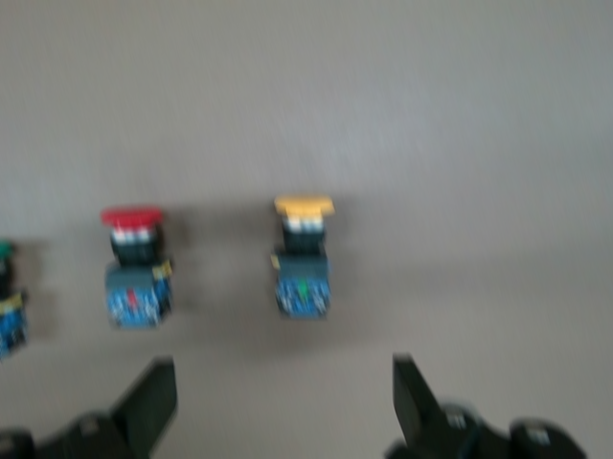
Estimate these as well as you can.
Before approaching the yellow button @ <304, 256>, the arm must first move 0.9 centimeters right and 3.1 centimeters up.
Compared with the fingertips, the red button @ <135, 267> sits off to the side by 10.7 centimeters left.
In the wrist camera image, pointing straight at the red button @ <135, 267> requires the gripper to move up.
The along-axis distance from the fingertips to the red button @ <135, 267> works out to 9.3 centimeters.
